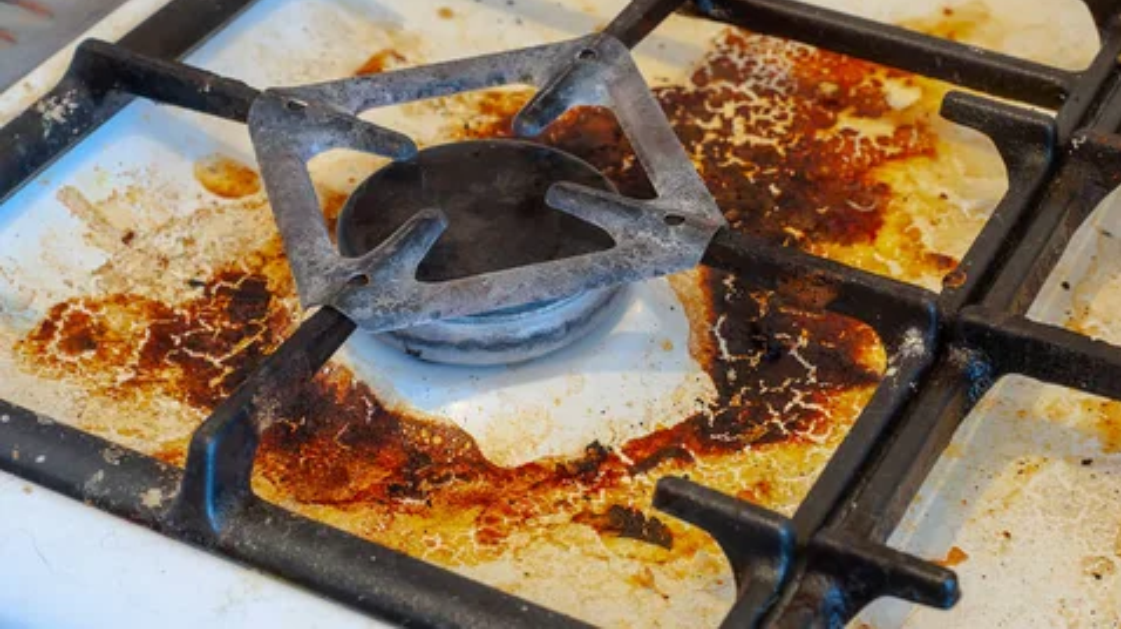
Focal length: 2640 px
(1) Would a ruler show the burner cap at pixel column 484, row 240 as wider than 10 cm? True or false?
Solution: False
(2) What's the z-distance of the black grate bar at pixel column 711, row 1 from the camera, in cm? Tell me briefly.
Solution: 78.5 cm.
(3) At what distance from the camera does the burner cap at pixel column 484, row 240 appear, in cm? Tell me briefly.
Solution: Maybe 70.0 cm.
